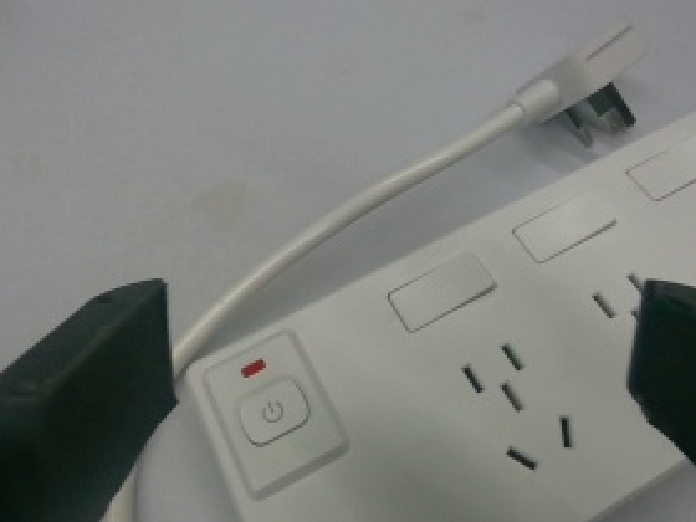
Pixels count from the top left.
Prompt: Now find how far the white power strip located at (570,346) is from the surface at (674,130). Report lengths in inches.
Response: 3.5 inches.

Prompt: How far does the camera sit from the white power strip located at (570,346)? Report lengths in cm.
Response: 14.9 centimetres.

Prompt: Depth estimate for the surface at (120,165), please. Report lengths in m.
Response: 0.223 metres.

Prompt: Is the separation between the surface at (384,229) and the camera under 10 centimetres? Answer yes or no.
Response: No.

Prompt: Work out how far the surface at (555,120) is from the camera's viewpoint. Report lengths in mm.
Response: 217 millimetres.

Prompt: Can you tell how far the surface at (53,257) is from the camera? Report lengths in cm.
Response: 20.5 centimetres.

